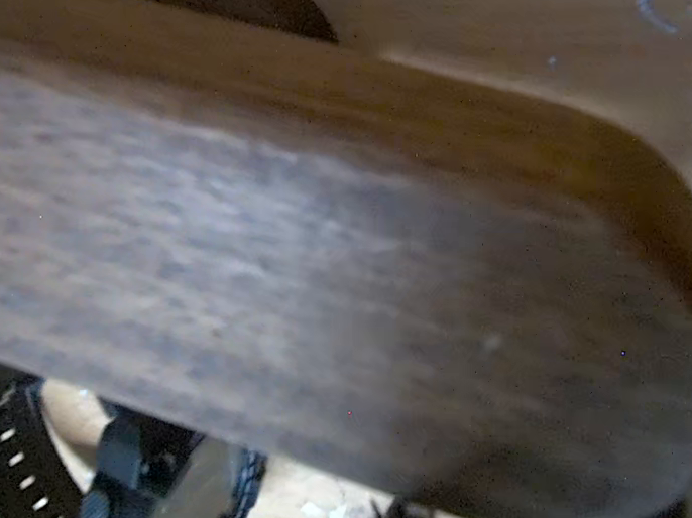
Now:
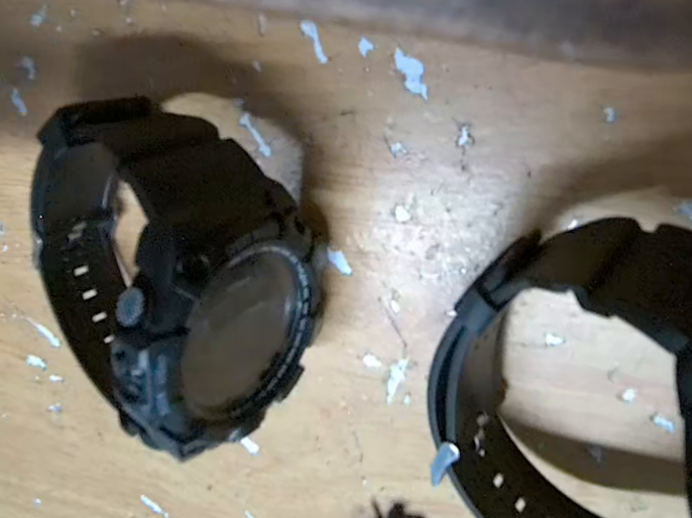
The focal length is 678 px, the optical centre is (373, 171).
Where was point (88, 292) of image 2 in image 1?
[14, 457]
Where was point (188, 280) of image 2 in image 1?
[153, 481]
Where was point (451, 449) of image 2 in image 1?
out of view
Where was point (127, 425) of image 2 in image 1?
out of view
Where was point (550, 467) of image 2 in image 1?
out of view
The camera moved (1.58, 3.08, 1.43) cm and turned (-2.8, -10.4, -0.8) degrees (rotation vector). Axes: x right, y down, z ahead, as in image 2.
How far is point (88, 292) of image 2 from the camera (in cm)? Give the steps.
In image 1: (14, 457)
Lens distortion: small, but non-square pixels can throw off triangulation
Estimated depth ≈ 18.8 cm
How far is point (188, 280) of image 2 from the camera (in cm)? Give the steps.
In image 1: (153, 481)
Lens distortion: small, but non-square pixels can throw off triangulation
Estimated depth ≈ 12.9 cm
